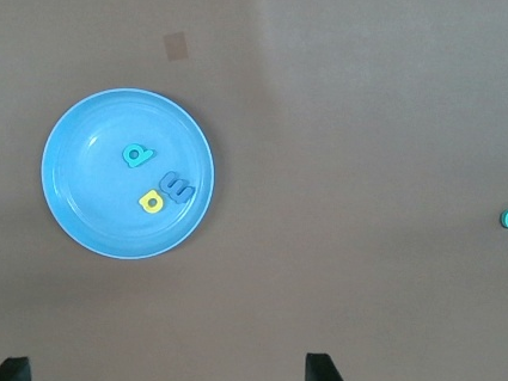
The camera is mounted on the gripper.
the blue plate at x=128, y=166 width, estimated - 20 centimetres
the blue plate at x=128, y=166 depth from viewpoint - 55 centimetres
